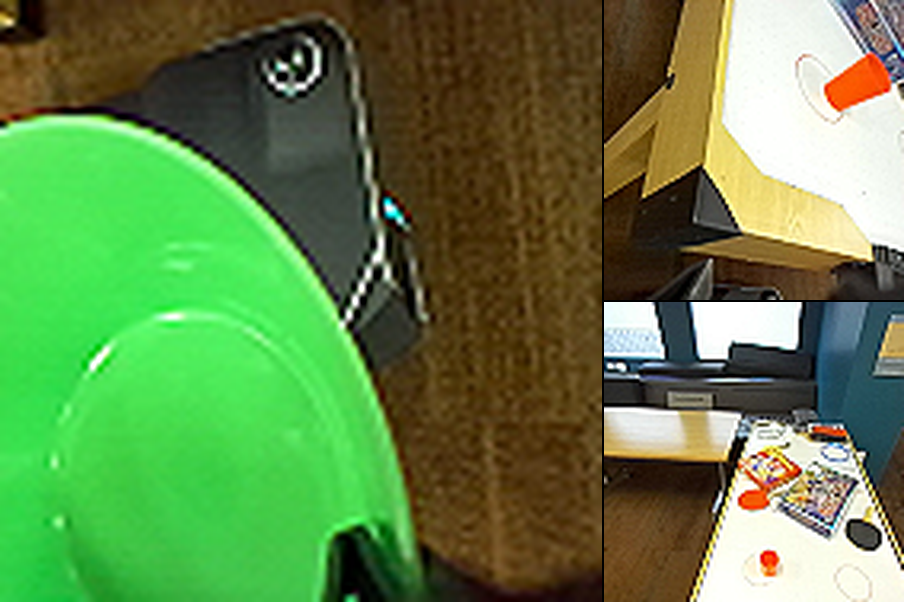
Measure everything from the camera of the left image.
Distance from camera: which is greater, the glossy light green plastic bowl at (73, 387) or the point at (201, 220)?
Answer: the glossy light green plastic bowl at (73, 387)
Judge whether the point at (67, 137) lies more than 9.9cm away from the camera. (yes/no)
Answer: yes
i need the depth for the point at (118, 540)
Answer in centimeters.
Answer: 17.8cm
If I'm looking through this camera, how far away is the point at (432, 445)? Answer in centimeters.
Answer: 79.0cm
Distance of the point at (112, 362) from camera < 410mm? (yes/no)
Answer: yes
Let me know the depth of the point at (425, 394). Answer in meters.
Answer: 0.791m
